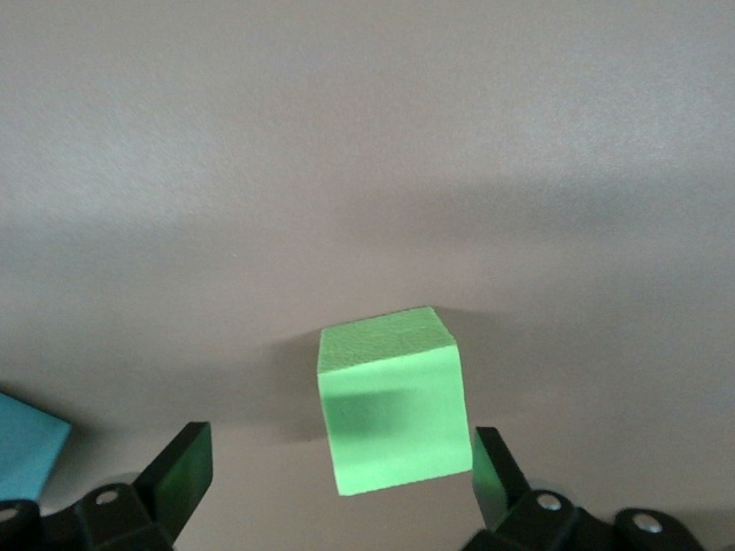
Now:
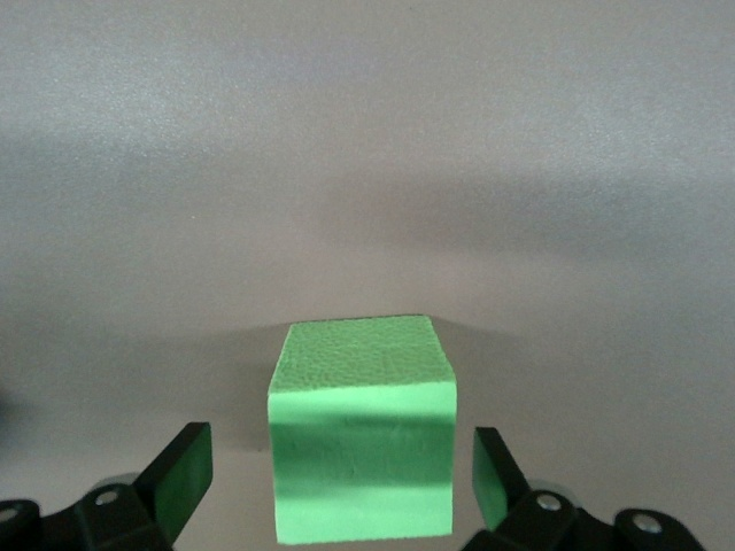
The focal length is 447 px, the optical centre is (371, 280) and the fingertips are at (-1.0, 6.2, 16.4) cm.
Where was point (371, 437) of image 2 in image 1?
[400, 397]
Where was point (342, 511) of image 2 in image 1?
[386, 461]
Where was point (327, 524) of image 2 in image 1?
[376, 473]
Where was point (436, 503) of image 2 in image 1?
[457, 445]
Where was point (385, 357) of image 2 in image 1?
[401, 338]
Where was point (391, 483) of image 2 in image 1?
[419, 434]
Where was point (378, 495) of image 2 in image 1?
[411, 444]
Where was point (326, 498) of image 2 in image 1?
[372, 453]
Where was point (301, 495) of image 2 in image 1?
[353, 453]
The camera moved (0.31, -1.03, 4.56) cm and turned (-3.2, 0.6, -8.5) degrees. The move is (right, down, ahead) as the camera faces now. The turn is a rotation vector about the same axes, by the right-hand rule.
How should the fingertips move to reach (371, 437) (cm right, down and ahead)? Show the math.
Match in image 1: (400, 397)
Lens distortion: small
With the camera's turn undone = (400, 397) rotated by (3.2, -0.6, 8.5) degrees = (379, 373)
Parallax in y = 373 - 437 = -64 px
Pixels from centre = 373 - 280 = 93 px
Depth = (focal length * move down - pixels from centre * move ahead) / parallax = (447 * (-1.03) - 93 * 4.56) / (-64) = (-460.41 - 424.08) / (-64) = -884.49 / (-64) = 13.8 cm
Right of the camera = (x - centre x) * depth / focal length = (371 - 371) * 13.8 / 447 = 0.0 cm
Down from the camera = (y - centre y) * depth / focal length = (437 - 280) * 13.8 / 447 = 4.8 cm
Offset = (right, down, depth) - fingertips = (0.0, 4.8, 13.8) - (-1.0, 6.2, 16.4) = (1.0, -1.4, -2.6) cm
If I closed now, would that point be between the fingertips? maybe
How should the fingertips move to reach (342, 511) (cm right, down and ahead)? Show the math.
Match in image 1: (386, 461)
Lens distortion: small
With the camera's turn undone = (386, 461) rotated by (3.2, -0.6, 8.5) degrees = (357, 433)
Parallax in y = 433 - 511 = -78 px
Pixels from centre = 433 - 280 = 153 px
Depth = (focal length * move down - pixels from centre * move ahead) / parallax = (447 * (-1.03) - 153 * 4.56) / (-78) = (-460.41 - 697.68) / (-78) = -1158.09 / (-78) = 14.8 cm
Right of the camera = (x - centre x) * depth / focal length = (342 - 371) * 14.8 / 447 = -1.0 cm
Down from the camera = (y - centre y) * depth / focal length = (511 - 280) * 14.8 / 447 = 7.6 cm
Offset = (right, down, depth) - fingertips = (-1.0, 7.6, 14.8) - (-1.0, 6.2, 16.4) = (0.0, 1.4, -1.6) cm
If I closed now, would that point be between the fingertips? maybe
